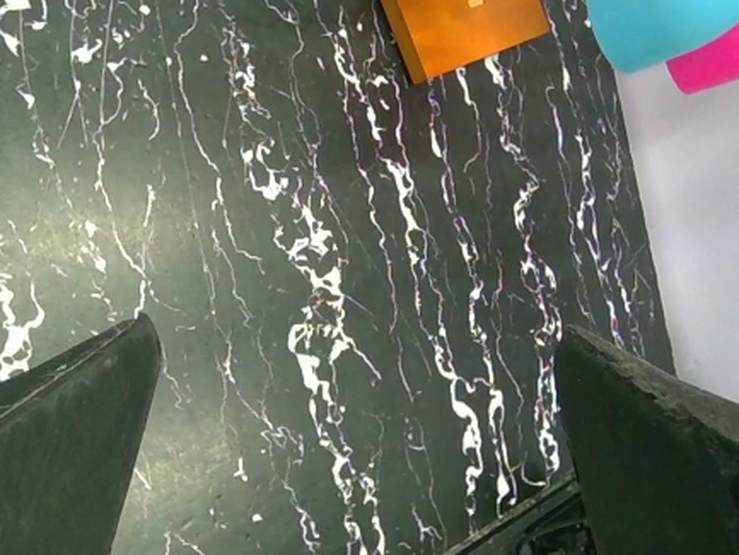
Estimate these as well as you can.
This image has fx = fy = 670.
From where the picture was taken, pixel [517, 234] is about 0.662 m away.
The distance from the camera to pixel [565, 304] is 0.700 m.
Between pixel [531, 142] and pixel [190, 338], the one more in the foreground is pixel [190, 338].
The picture puts pixel [436, 134] at a depth of 0.600 m.
Of pixel [555, 420] and pixel [306, 294], the shallower in depth is pixel [306, 294].
The direct distance between pixel [555, 420] and pixel [517, 234] works out to 0.187 m.
The segment joining pixel [436, 134] and pixel [565, 304] has a length of 0.235 m.
The vector from pixel [306, 294] to pixel [190, 338] has a length of 0.096 m.
